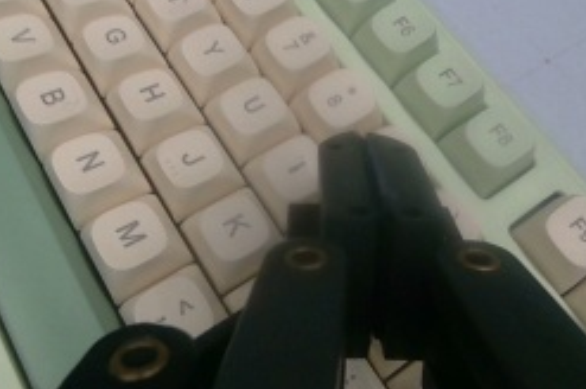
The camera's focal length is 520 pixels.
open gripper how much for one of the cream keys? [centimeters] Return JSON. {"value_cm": 1.6}
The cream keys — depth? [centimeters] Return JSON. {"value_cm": 12.0}
